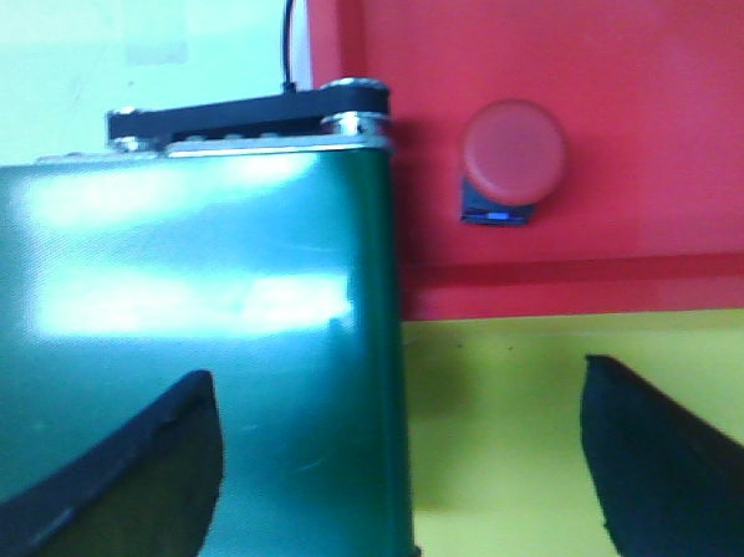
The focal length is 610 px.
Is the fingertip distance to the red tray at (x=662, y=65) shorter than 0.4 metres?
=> yes
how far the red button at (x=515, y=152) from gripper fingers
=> about 12.3 centimetres
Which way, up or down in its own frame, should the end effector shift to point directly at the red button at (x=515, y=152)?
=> up
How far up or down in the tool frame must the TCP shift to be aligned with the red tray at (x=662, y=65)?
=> up: 4.7 centimetres
